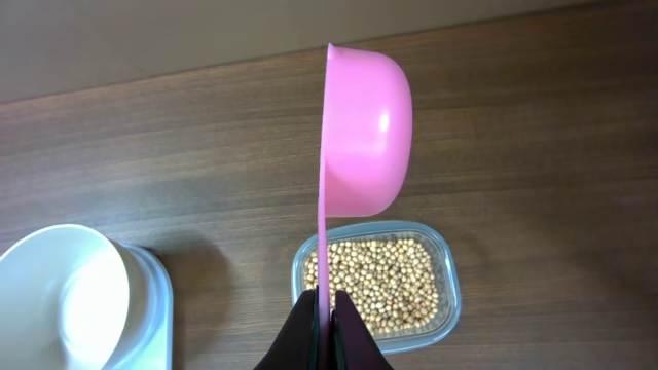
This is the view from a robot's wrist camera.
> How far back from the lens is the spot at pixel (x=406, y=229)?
33.6 cm
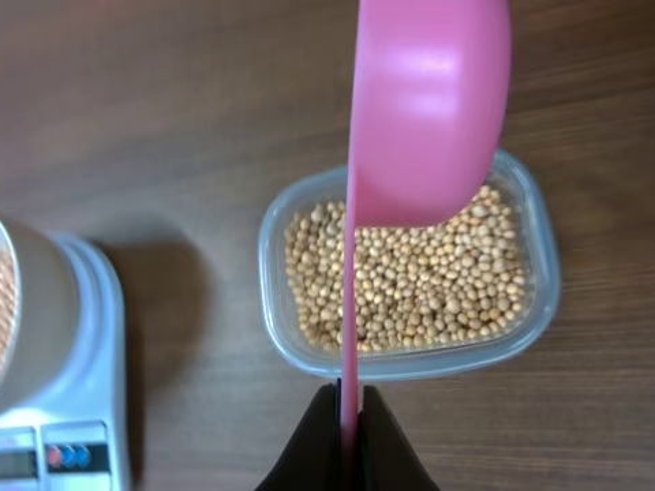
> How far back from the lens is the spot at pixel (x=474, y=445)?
27.2 cm
